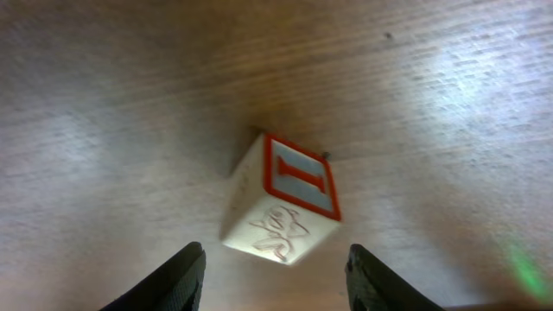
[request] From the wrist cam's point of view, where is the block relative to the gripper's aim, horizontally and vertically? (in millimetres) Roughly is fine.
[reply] right: 3 millimeters / up: 19 millimeters
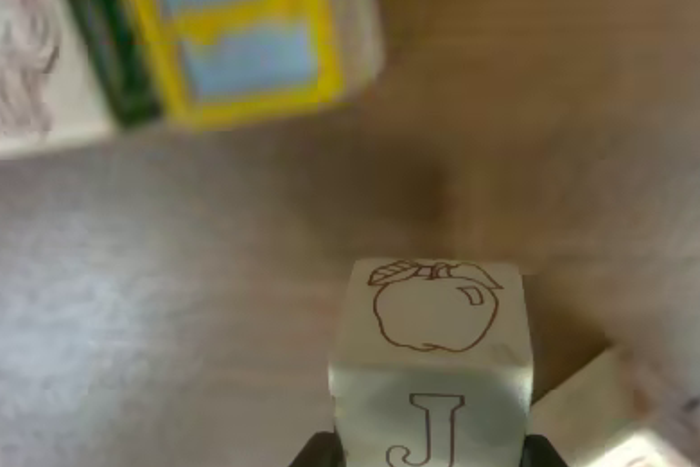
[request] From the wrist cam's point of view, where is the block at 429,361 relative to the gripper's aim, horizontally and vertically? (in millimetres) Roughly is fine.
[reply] right: 1 millimeter / up: 23 millimeters
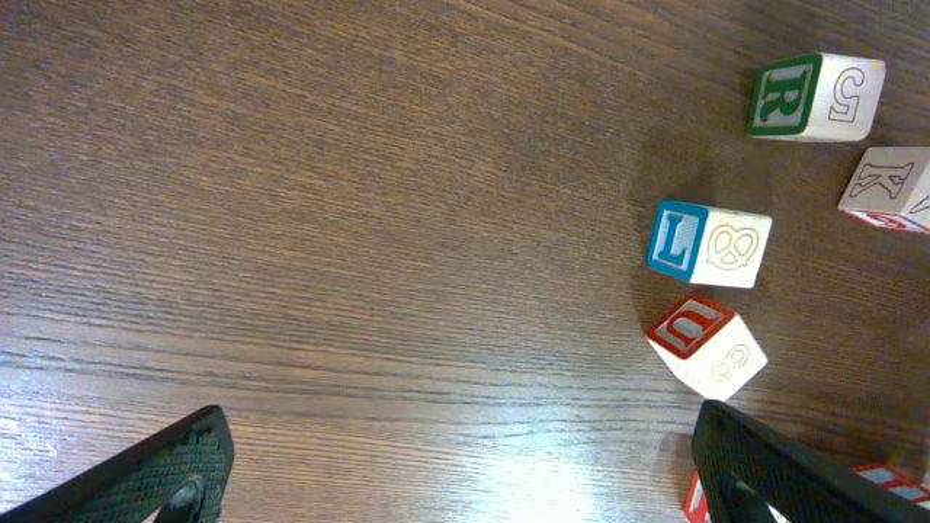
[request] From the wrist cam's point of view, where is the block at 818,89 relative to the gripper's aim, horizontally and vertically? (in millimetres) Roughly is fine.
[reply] right: 133 millimeters / up: 54 millimeters
